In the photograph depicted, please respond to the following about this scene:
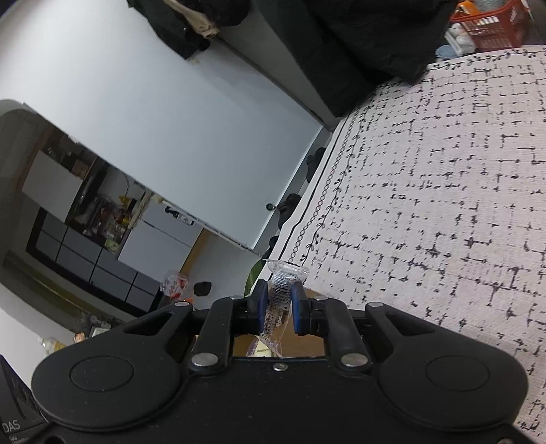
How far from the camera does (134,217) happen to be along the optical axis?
7.097 feet

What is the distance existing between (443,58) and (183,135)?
119.4 centimetres

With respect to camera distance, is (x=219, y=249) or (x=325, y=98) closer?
(x=325, y=98)

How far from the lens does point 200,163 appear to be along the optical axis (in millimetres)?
1258

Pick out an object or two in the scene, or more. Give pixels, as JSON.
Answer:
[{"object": "small clear wrapper", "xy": [281, 294]}]

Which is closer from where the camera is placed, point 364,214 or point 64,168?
point 364,214

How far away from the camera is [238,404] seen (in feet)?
0.14

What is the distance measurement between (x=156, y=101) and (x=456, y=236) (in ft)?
4.47

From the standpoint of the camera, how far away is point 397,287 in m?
0.25

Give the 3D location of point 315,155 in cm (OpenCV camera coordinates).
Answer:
(20.6, -40.5, 144.5)

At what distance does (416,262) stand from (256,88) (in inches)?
54.68

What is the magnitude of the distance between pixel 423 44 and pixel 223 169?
114.0 cm

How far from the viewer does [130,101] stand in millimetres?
1029

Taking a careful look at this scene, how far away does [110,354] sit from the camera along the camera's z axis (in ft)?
0.16

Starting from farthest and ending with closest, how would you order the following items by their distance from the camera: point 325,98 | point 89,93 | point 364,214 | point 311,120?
point 311,120, point 89,93, point 325,98, point 364,214

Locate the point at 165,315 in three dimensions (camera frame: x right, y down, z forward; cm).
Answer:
(-4.1, 3.2, 8.1)

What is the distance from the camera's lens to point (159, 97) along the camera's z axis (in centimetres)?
109.6

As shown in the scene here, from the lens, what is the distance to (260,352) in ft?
1.05
